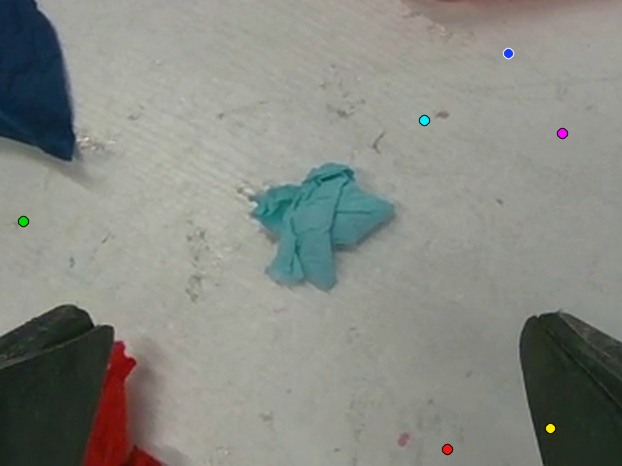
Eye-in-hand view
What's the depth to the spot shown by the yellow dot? 134 mm
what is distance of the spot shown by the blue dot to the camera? 319 mm
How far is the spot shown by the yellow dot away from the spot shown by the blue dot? 218 mm
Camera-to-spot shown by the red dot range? 293 mm
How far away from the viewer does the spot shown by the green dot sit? 314 mm
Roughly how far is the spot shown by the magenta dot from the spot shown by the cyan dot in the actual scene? 57 mm
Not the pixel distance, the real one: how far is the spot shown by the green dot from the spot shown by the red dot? 192 mm
